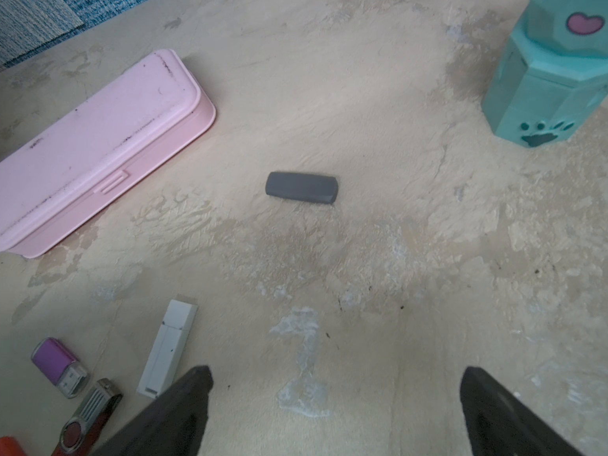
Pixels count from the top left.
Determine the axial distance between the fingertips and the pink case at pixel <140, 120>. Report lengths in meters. about 0.171 meters
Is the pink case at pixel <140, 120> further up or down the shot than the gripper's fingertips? up
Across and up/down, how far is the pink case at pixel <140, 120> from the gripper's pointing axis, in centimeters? 16.4 centimeters left, then 6.8 centimeters up
